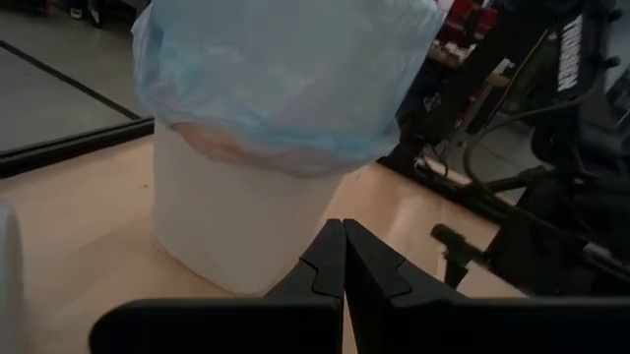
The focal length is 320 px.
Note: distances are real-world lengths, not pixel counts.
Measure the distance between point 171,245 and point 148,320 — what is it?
303 mm

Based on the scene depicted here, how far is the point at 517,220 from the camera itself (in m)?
0.339

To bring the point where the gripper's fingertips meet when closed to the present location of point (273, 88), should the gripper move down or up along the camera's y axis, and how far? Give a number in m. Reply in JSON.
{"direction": "up", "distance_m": 0.074}

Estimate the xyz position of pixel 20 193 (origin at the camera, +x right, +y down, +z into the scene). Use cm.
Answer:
(-30.1, 1.4, 32.0)

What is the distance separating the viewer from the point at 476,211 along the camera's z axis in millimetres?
658

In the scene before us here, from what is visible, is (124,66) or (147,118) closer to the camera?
(147,118)

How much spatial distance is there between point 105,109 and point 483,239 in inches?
88.07

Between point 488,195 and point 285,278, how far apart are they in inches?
27.71

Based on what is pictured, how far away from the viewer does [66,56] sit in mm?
2410

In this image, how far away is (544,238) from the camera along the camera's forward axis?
31.5cm

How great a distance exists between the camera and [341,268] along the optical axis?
2.78 inches

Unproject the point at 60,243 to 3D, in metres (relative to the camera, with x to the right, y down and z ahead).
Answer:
(-0.236, 0.059, 0.290)

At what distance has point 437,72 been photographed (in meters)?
2.491

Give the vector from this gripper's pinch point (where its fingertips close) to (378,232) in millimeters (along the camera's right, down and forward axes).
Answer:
(83, 61, 372)

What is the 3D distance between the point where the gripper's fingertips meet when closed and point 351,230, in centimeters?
1.5

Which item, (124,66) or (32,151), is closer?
(32,151)

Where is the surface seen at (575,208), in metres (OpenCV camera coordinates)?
(0.258, 0.029, 0.314)

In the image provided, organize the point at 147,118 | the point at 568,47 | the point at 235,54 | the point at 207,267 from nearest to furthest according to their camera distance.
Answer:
the point at 235,54 → the point at 207,267 → the point at 568,47 → the point at 147,118

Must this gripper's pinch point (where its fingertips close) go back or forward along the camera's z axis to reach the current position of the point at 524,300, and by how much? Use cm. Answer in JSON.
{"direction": "back", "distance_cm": 7.3}

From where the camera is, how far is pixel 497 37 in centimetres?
49.4

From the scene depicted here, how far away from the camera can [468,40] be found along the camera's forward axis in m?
3.353

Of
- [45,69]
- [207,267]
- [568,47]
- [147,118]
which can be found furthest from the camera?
[45,69]

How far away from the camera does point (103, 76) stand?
2.344 metres

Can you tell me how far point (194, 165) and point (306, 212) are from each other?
0.092 meters

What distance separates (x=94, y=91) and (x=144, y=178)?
7.298 ft

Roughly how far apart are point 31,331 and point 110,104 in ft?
7.392

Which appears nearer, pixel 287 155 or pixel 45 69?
pixel 287 155
